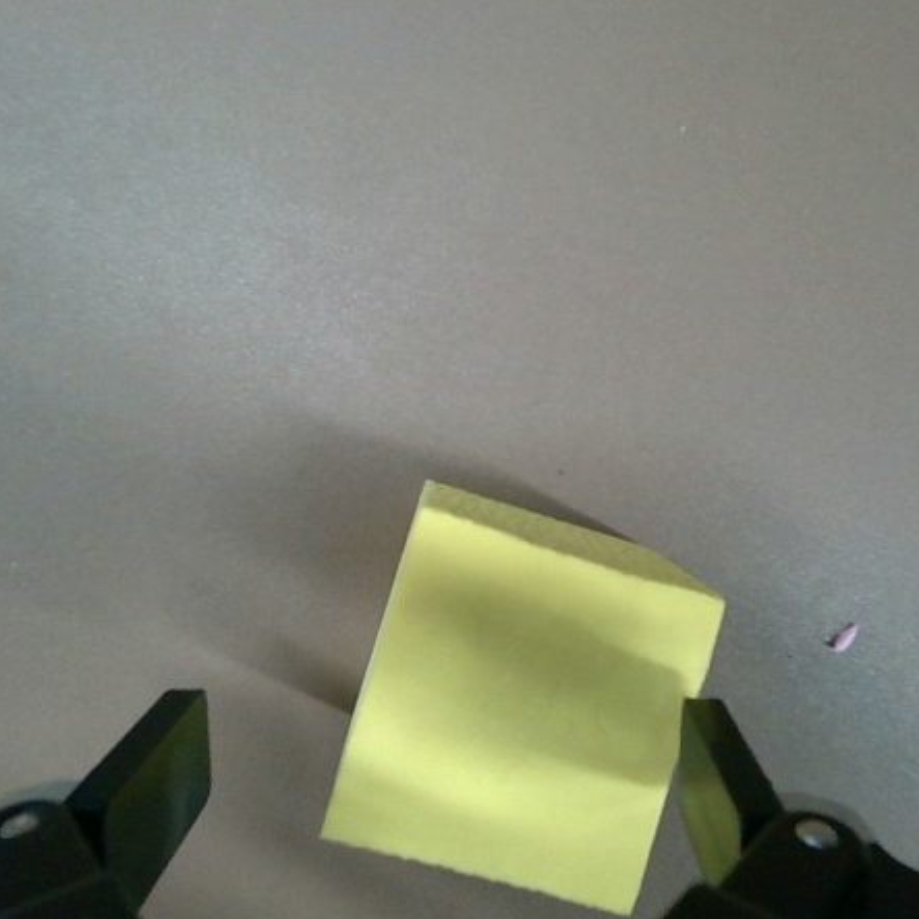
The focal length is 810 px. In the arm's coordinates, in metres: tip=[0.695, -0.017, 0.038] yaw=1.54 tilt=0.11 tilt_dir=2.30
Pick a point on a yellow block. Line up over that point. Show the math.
Yellow block: pixel (527, 727)
Spot straight below the gripper: (445, 737)
Gap right in the image ~ 0.015 m
Gap up in the image ~ 0.008 m
Image right, in the arm's axes = (cos(yaw), sin(yaw)) = (cos(1.54), sin(1.54)) = (0.031, 1.000)
Image up, in the arm's axes = (-sin(yaw), cos(yaw)) = (-1.000, 0.031)
Move = gap right * image right + gap up * image up = 0.015 * (0.031, 1.000) + 0.008 * (-1.000, 0.031) = (-0.008, 0.015) m
Target = tip + move = (0.695, -0.017) + (-0.008, 0.015) = (0.687, -0.002) m
Distance to move = sqrt((-0.008)**2 + 0.015**2) = 0.017 m
Lined up to begin with (within 0.02 m)? 0.017 < 0.02, so yes
